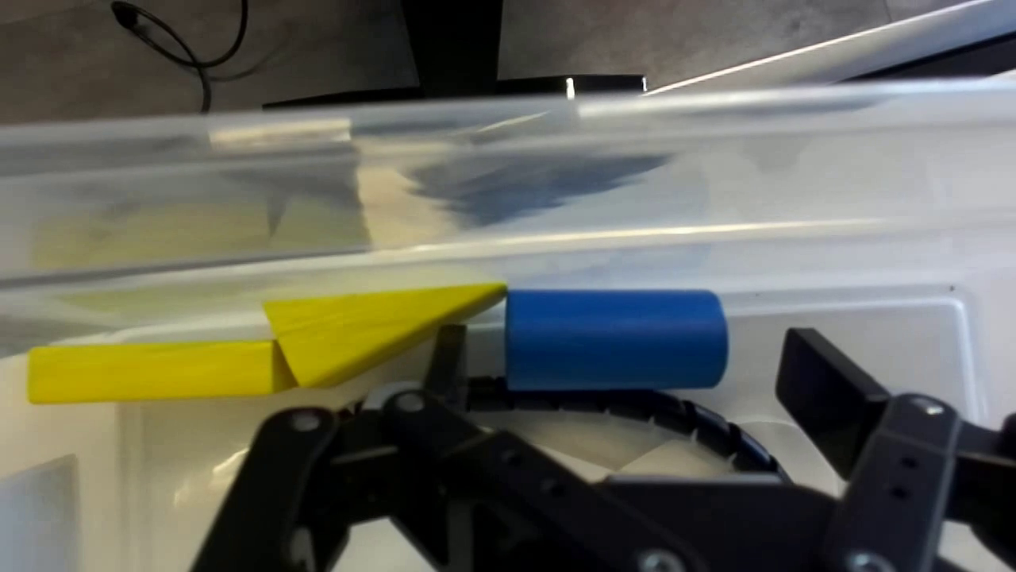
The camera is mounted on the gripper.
The yellow rectangular bar at pixel (155, 371) and the cylindrical block at pixel (616, 341) sit about 12 cm from each other.
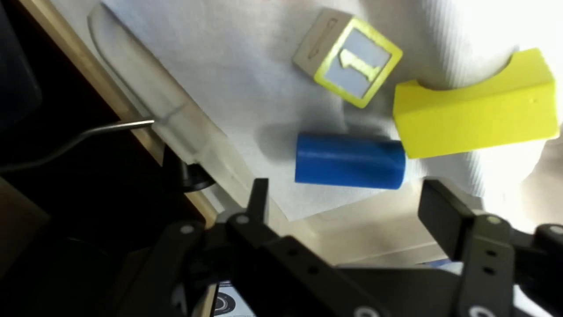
The yellow arch block at pixel (477, 115) and the blue block at pixel (349, 161) sit about 7 cm from each other.
